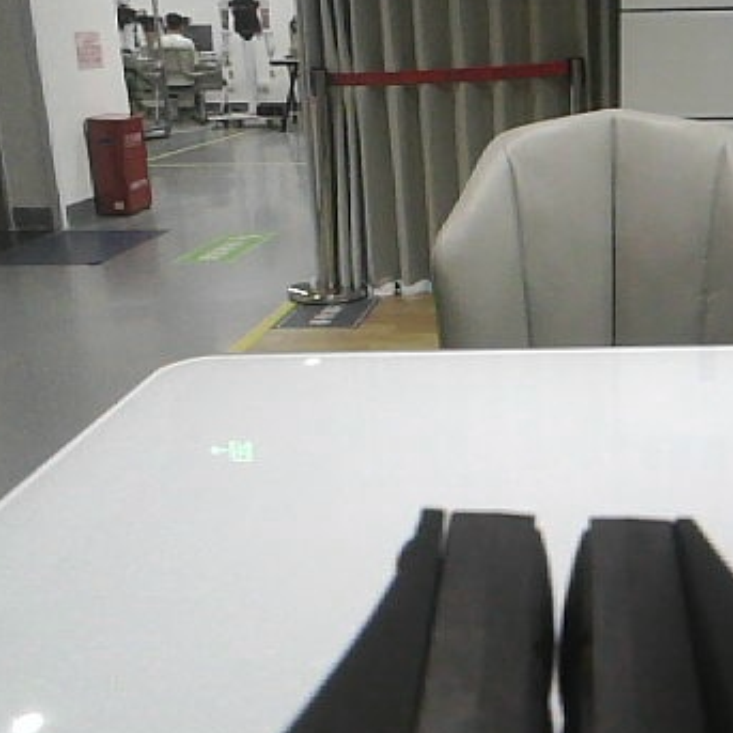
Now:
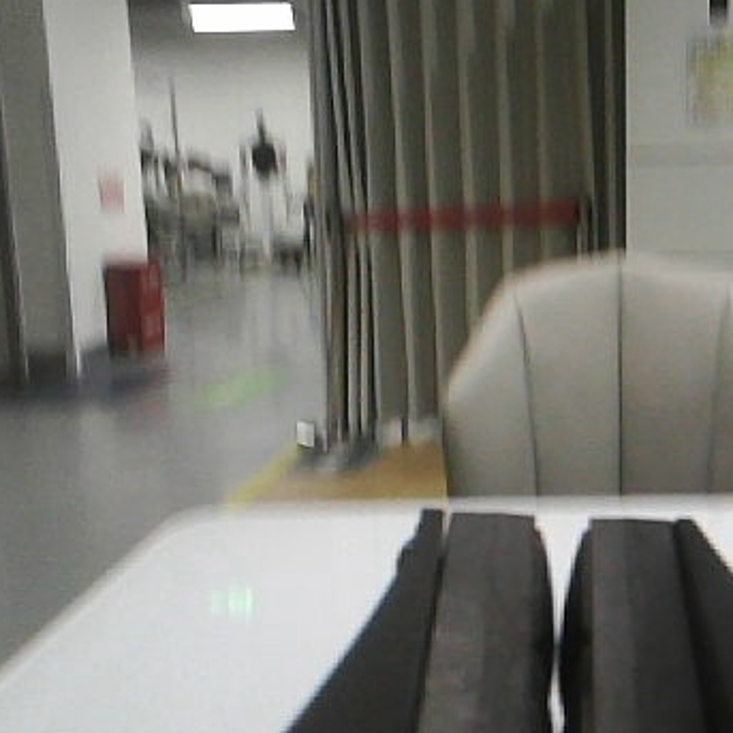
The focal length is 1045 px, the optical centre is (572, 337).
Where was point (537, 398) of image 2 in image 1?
[529, 250]
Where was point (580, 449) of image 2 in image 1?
[573, 302]
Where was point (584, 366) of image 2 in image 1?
[577, 218]
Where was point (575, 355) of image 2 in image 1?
[568, 207]
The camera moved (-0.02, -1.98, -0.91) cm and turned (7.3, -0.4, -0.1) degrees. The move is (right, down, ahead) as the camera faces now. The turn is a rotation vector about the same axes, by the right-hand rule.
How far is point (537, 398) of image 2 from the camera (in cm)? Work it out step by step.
Match in image 1: (529, 250)
Lens distortion: small
With the camera's turn undone = (529, 250) rotated by (-7.3, 0.4, 0.1) degrees = (536, 383)
Disparity in y = 383 − 398 = -15 px
Pixels from centre = 383 − 337 = 46 px
Depth = (focal length × move down − pixels from centre × move ahead) / disparity = (1045 × (-1.98) − 46 × (-0.91)) / (-15) = (-2069.1 − (-41.86)) / (-15) = -2027.24 / (-15) = 135.1 cm
